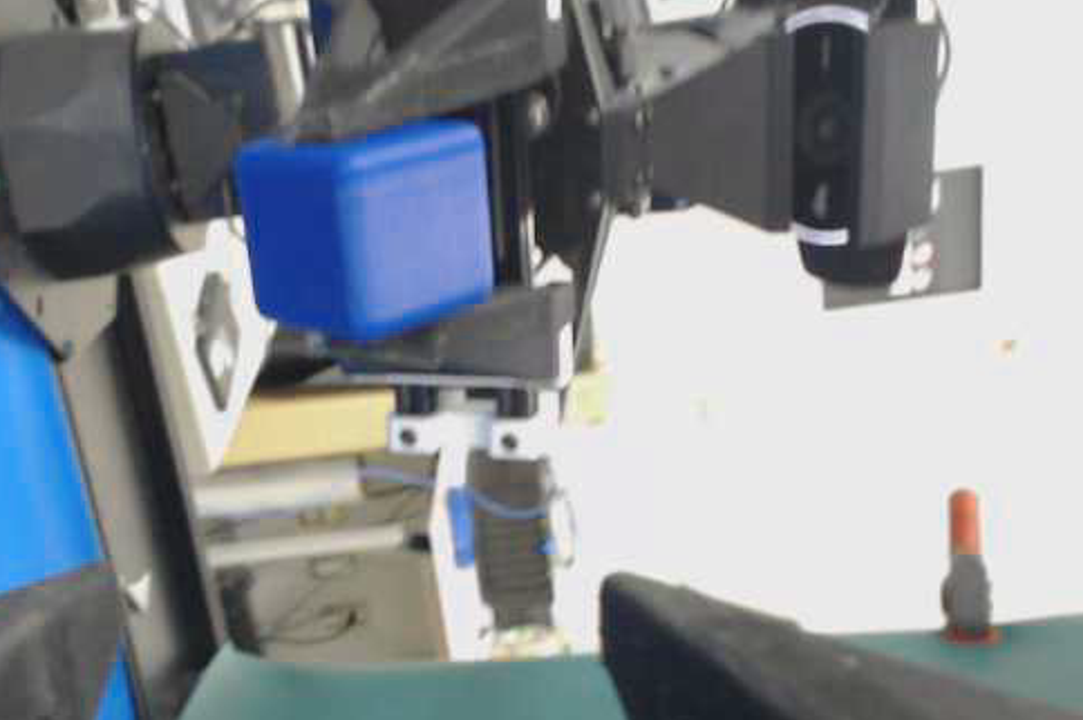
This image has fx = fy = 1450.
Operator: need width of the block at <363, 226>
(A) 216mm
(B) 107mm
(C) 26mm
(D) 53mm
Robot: D
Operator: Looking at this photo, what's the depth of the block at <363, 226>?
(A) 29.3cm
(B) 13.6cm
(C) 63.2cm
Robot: A
